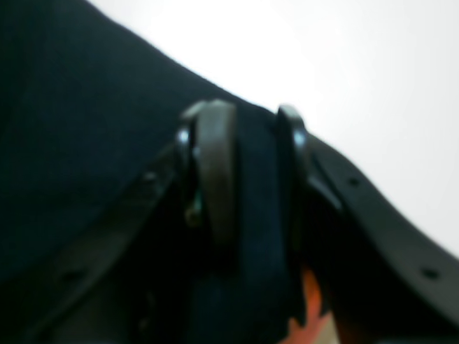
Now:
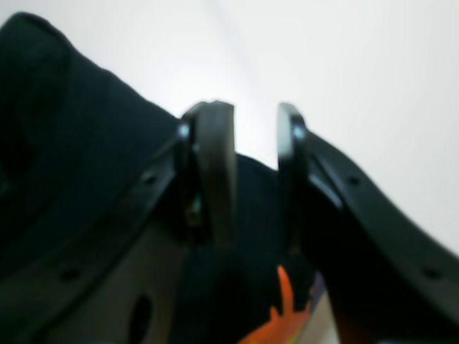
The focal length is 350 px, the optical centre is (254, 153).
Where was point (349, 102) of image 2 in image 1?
[404, 23]
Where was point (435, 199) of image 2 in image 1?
out of view
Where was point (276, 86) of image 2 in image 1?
[307, 0]
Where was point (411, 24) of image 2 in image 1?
out of view
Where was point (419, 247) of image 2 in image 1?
on the gripper
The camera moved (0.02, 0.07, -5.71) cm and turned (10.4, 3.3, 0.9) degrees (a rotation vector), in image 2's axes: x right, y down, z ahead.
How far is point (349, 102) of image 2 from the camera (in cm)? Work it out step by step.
In image 1: (404, 23)
Lens distortion: small
With the camera's turn undone = (404, 23) rotated by (-10.4, -3.3, -0.9) degrees = (373, 91)
Shift in x = 373 - 349 = 24 px
Pixels from centre = 373 - 254 = 119 px
Depth = (focal length · move right - pixels from centre · move ahead) / shift = (350 · 0.02 - 119 · (-5.71)) / 24 = (7 - (-679.49)) / 24 = 686.49 / 24 = 28.6 cm
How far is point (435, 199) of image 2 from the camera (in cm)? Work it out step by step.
In image 1: out of view, so can't triangulate
Depth by eye ≈ 24.5 cm
